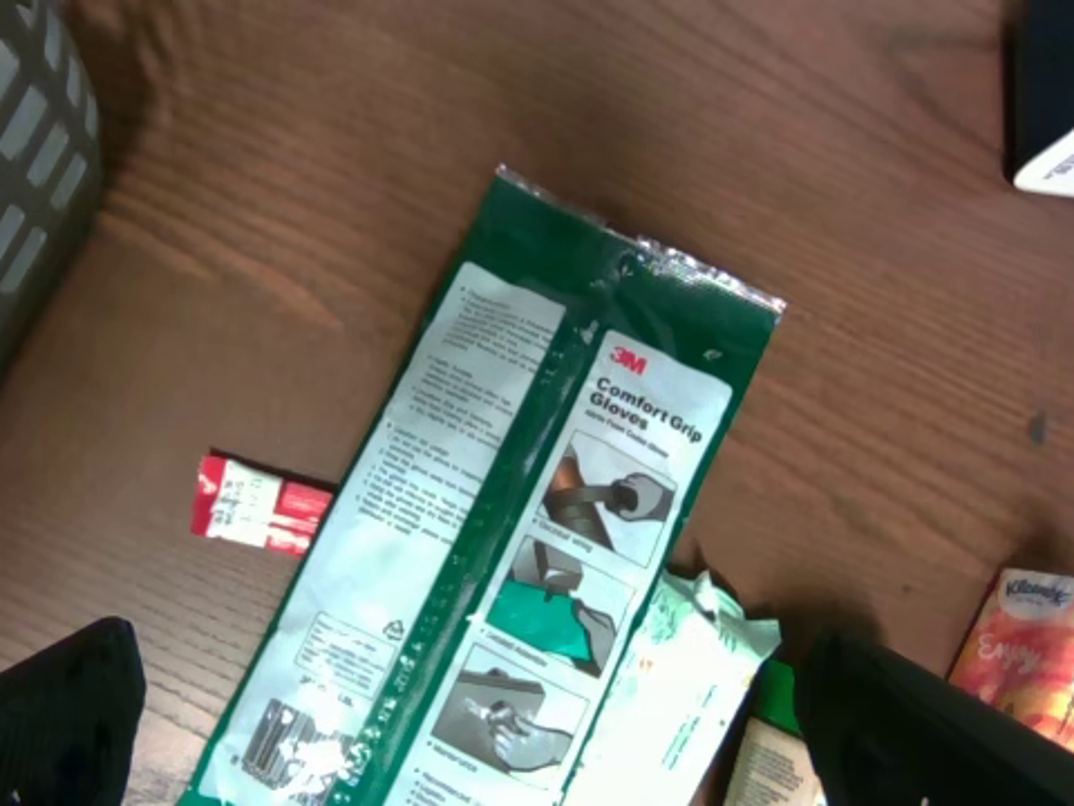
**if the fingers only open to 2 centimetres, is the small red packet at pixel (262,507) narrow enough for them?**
No

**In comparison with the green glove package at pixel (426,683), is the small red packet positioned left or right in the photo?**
Left

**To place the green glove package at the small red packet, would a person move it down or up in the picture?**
Up

